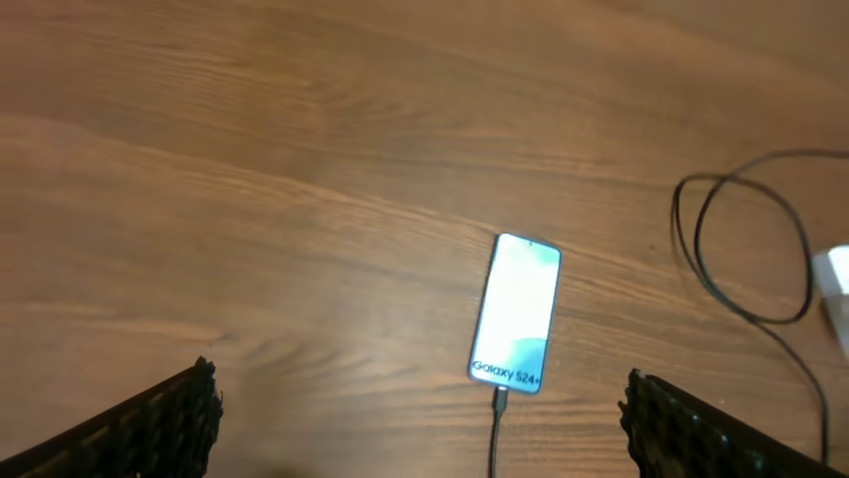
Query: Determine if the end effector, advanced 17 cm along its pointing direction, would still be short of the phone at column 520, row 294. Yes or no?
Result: yes
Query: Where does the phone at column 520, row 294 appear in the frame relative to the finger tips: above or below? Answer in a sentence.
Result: The phone at column 520, row 294 appears above the finger tips in the frame.
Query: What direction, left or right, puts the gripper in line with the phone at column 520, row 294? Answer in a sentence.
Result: Relative to the end effector, the phone at column 520, row 294 falls on the right.
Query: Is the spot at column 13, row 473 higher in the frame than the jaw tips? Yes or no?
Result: No.
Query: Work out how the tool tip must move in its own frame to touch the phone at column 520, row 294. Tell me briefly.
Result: It's 10.0 cm right, 18.0 cm down and 31.4 cm forward.
